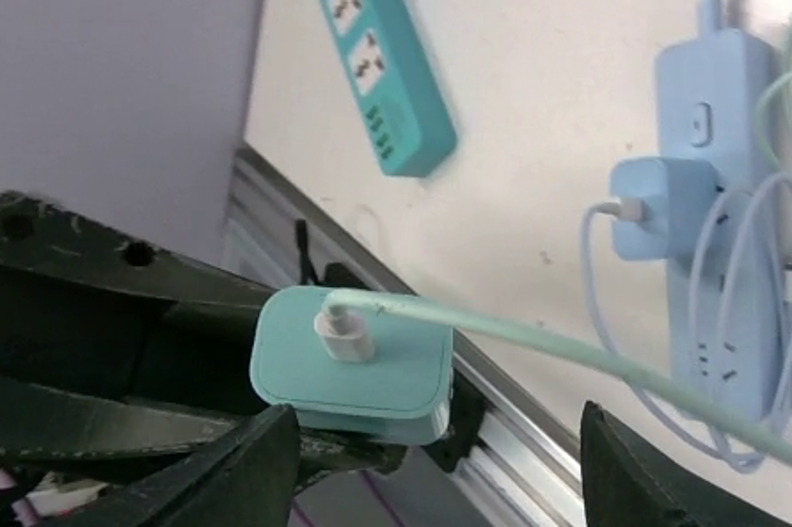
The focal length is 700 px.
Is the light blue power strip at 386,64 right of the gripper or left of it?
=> left
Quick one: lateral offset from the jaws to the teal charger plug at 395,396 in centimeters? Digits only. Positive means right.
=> -0.9
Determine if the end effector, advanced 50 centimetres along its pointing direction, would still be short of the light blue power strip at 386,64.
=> No.
